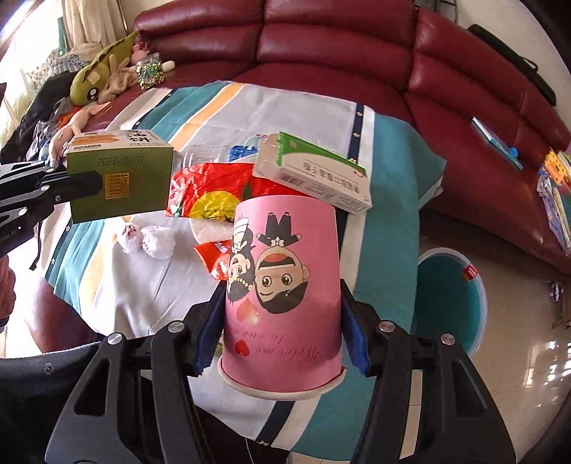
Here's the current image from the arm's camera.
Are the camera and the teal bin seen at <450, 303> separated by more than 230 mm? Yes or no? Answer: Yes
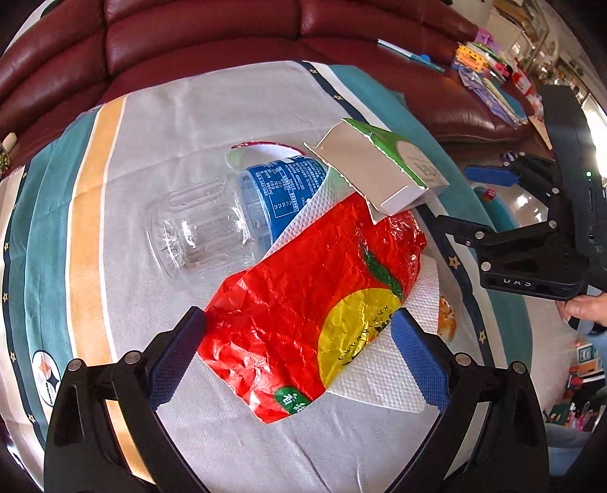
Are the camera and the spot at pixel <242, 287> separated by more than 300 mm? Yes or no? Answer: No
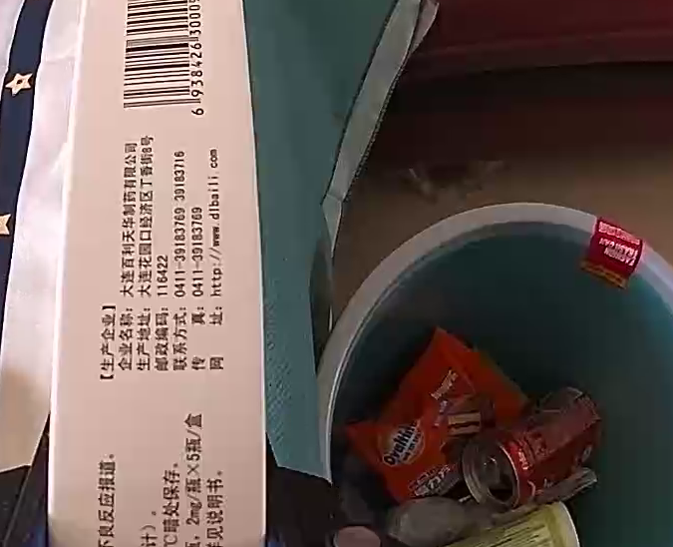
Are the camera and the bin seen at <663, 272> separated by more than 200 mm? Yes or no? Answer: Yes
